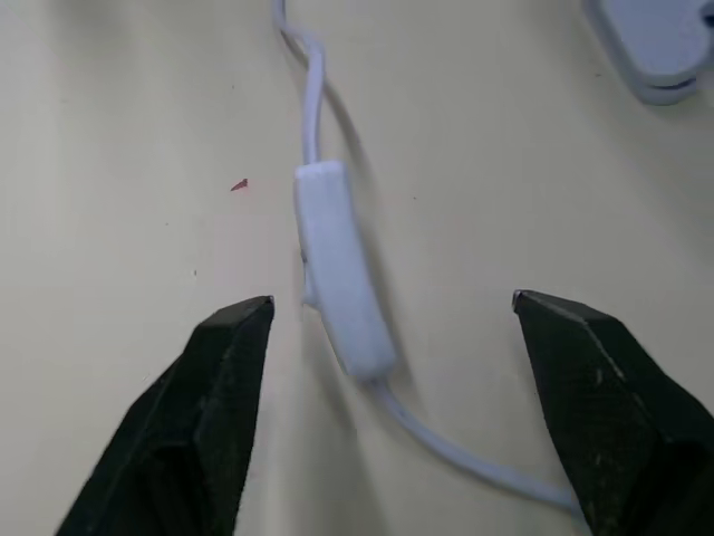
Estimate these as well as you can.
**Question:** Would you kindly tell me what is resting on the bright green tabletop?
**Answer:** The surface is actually pale, not green.

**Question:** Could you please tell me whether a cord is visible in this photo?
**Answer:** Yes, there is.

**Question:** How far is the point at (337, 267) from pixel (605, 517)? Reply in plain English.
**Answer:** Straight line: 6.8 centimetres.

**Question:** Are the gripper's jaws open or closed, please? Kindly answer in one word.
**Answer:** Open

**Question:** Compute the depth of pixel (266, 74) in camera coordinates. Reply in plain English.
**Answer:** 17.0 centimetres, roughly.

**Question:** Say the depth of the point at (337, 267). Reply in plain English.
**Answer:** Estimated at 10.4 centimetres.

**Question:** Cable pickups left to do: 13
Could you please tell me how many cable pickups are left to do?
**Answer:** There are 13 cable pickups left to do.

